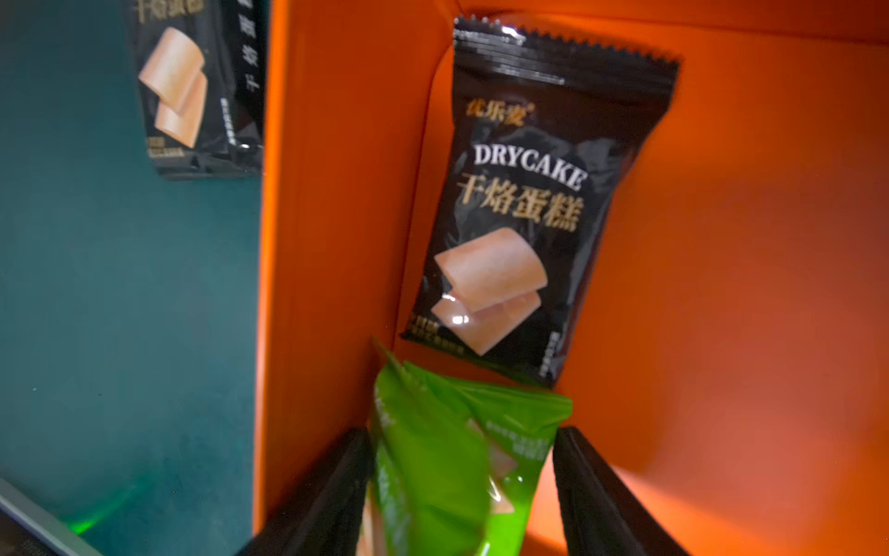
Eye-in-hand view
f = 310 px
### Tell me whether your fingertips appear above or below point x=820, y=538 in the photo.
above

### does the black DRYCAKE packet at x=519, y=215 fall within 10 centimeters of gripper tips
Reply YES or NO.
YES

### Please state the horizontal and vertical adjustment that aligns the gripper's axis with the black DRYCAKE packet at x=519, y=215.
1.8 centimeters right / 6.4 centimeters up

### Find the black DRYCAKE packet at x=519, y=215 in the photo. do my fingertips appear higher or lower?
lower

